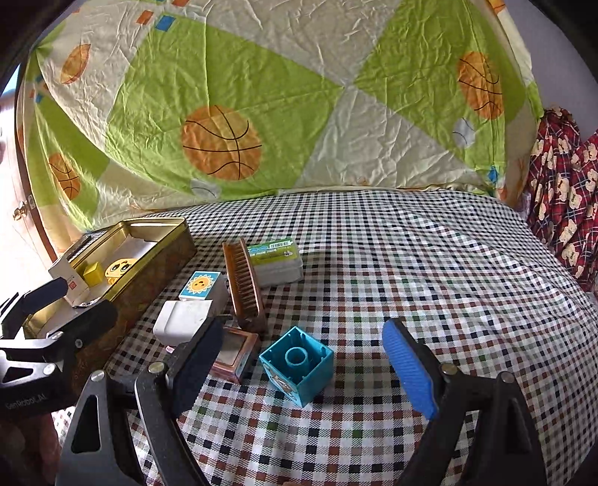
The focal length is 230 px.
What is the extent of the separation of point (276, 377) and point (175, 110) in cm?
44.8

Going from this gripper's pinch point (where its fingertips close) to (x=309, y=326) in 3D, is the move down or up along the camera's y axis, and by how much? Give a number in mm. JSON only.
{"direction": "down", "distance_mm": 22}

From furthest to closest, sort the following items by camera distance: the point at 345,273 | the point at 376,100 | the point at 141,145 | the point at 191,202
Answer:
the point at 191,202
the point at 141,145
the point at 376,100
the point at 345,273

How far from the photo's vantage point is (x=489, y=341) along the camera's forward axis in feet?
0.459

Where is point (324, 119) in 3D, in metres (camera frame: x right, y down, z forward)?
(0.040, -0.237, 0.344)

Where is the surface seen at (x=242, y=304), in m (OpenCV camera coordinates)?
(-0.050, 0.039, 0.187)

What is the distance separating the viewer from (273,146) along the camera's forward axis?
371 millimetres

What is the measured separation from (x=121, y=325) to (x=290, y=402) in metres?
0.188

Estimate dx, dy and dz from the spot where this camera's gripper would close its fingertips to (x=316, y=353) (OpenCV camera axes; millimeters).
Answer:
(8, 21, 1)

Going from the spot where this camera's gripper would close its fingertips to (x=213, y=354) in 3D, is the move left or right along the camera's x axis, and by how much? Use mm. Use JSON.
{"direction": "left", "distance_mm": 41}

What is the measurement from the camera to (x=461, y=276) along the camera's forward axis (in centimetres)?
21.1

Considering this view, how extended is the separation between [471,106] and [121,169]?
77.5cm

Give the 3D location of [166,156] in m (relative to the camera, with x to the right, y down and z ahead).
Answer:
(-0.270, -0.201, 0.368)

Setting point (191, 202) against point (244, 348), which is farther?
point (191, 202)

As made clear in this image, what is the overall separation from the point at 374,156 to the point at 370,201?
0.089m

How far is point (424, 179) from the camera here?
0.395m

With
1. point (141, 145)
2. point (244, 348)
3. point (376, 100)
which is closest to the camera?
point (244, 348)

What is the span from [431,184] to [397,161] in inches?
3.57

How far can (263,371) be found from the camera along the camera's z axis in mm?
154

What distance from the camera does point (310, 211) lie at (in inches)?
14.70

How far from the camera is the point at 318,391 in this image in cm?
13.3

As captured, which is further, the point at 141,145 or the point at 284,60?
the point at 141,145

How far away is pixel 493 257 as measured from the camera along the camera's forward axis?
0.226 meters

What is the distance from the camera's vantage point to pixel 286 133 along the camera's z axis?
14.09 inches

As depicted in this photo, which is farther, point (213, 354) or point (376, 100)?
point (376, 100)

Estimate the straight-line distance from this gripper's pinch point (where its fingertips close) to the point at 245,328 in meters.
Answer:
0.066

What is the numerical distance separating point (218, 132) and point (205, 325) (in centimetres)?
37.6
